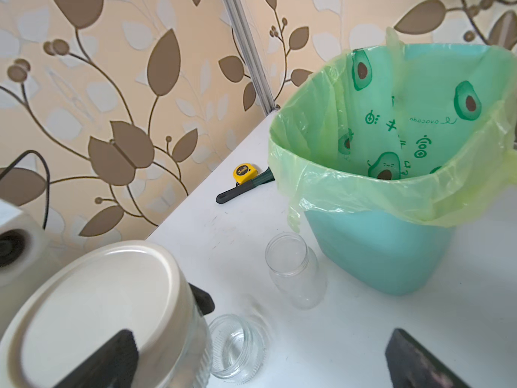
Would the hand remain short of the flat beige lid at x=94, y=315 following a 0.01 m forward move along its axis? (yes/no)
yes

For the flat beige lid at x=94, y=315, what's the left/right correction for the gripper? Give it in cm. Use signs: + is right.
-8

